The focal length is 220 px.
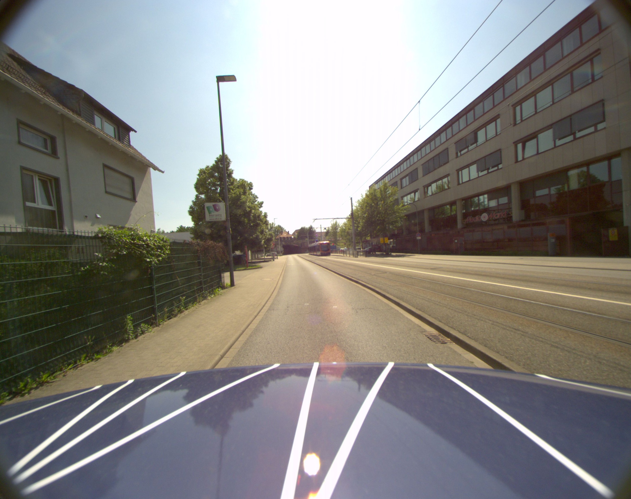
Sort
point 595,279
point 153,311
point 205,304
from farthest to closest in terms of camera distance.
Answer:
point 595,279 > point 205,304 > point 153,311

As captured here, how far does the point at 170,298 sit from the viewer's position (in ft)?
17.3

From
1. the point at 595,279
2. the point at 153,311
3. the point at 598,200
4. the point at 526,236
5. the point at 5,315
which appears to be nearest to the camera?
the point at 5,315

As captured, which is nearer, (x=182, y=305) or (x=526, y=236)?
(x=182, y=305)

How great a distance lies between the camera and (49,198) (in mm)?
8639

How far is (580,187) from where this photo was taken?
18.6 meters

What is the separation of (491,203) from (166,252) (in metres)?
32.1

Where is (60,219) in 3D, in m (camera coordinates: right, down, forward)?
(-10.13, -1.28, 8.74)

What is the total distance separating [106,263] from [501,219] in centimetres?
3120

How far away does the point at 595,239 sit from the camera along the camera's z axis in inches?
683

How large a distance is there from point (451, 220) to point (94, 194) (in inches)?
1468

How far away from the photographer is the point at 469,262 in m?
16.6

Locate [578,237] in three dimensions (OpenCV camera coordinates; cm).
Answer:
(2031, -109, 1721)

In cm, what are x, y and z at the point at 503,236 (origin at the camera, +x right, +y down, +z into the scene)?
(1876, -154, 2221)

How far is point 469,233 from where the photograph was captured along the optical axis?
87.0 ft

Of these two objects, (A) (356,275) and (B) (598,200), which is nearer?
(A) (356,275)

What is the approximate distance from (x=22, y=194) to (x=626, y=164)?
31493mm

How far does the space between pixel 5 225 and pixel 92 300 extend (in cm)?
761

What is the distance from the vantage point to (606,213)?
1730 centimetres

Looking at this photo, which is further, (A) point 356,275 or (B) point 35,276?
(A) point 356,275

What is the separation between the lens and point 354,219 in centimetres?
4551

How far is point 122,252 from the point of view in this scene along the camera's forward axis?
150 inches

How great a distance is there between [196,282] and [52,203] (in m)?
7.52
